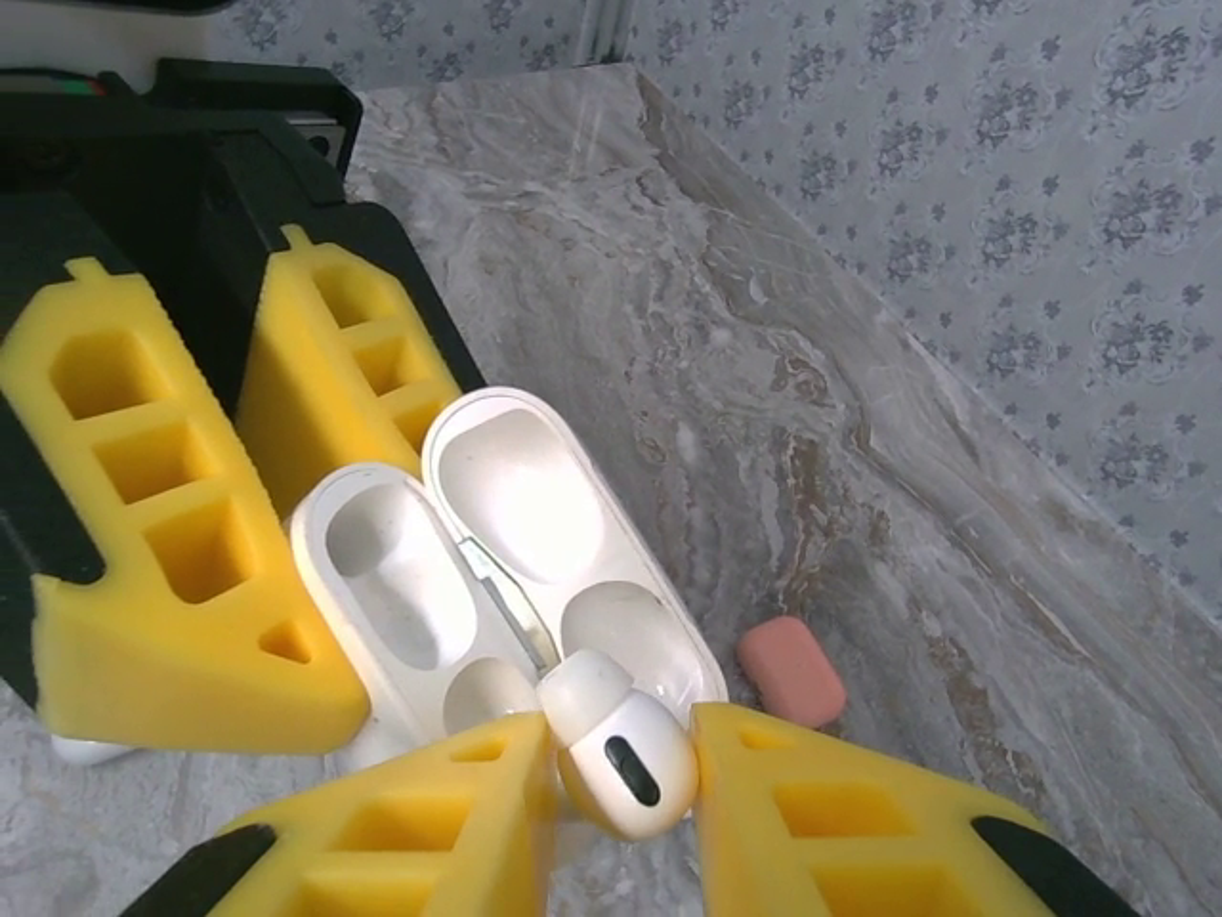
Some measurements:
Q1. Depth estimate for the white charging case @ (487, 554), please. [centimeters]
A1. roughly 9.7 centimeters

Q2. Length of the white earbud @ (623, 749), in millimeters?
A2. roughly 22 millimeters

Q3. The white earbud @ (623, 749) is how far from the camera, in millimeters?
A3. roughly 85 millimeters

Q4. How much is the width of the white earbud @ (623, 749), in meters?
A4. roughly 0.015 meters

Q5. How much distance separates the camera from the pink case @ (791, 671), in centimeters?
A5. roughly 39.0 centimeters

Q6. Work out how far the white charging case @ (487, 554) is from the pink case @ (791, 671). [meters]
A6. roughly 0.327 meters

